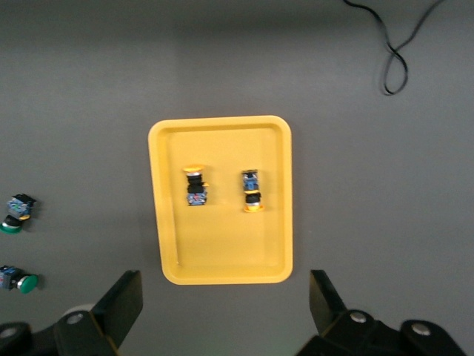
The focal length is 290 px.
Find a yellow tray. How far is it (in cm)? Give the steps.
Position in the image: (215, 242)
Edges: (219, 118), (223, 283)
Size in pixels = √((223 − 219)² + (283 − 118)²) = 165 px
True size ≈ 33.2 cm
Distance = focal length × true size / size in pixels = 290 × 33.2 / 165 = 58.4 cm
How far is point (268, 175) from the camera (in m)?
0.569
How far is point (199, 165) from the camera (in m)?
0.570
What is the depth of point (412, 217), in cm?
57.5
